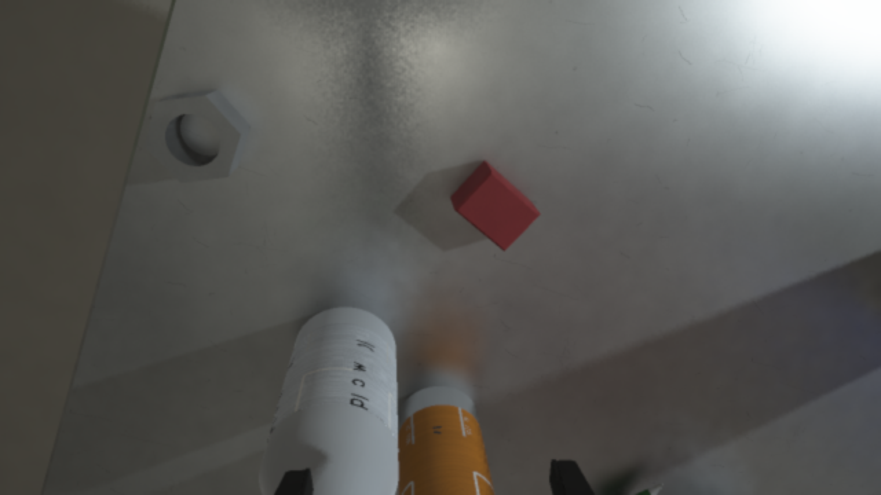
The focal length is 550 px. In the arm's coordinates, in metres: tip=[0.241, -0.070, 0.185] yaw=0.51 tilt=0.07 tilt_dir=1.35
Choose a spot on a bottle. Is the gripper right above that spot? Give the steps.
Bottle: at (337, 407)
Where the gripper would land: (412, 266)
Gap right in the picture ≈ -0.031 m
Gap up in the picture ≈ -0.019 m
Picture right, in the arm's axes = (cos(yaw), sin(yaw)) = (cos(0.51), sin(0.51)) = (0.873, 0.488)
Picture up, in the arm's axes = (-sin(yaw), cos(yaw)) = (-0.488, 0.873)
Move = gap right · picture right + gap up · picture up = -0.031 · (0.873, 0.488) + (-0.019) · (-0.488, 0.873) = (-0.018, -0.032) m
New position = tip + move = (0.241, -0.070) + (-0.018, -0.032) = (0.223, -0.102) m
Length of the move = √((-0.018)² + (-0.032)²) = 0.037 m
Lined up (within 0.02 m)? 0.037 ≥ 0.02, so no
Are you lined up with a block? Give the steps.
Block: at (494, 206)
Where the gripper would land: (412, 266)
Gap right in the picture ≈ 0.035 m
Gap up in the picture ≈ 0.036 m
Picture right, in the arm's axes = (cos(yaw), sin(yaw)) = (cos(0.51), sin(0.51)) = (0.873, 0.488)
Picture up, in the arm's axes = (-sin(yaw), cos(yaw)) = (-0.488, 0.873)
Move = gap right · picture right + gap up · picture up = 0.035 · (0.873, 0.488) + 0.036 · (-0.488, 0.873) = (0.013, 0.049) m
New position = tip + move = (0.241, -0.070) + (0.013, 0.049) = (0.254, -0.021) m
Length of the move = √(0.013² + 0.049²) = 0.051 m
Lined up (within 0.02 m)? 0.051 ≥ 0.02, so no
